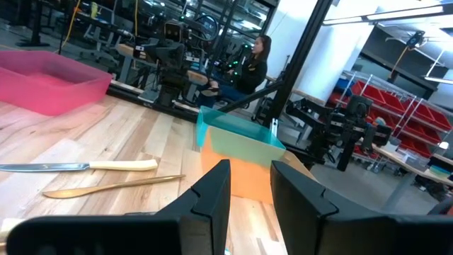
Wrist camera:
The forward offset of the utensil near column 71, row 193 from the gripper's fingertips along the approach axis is 158 mm.
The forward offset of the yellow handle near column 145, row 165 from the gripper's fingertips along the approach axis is 279 mm.
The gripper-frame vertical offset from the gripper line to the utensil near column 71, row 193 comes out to 128 mm down.
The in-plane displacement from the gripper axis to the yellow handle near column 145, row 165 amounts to 166 mm left and 151 mm down.
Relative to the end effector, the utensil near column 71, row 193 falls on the left.
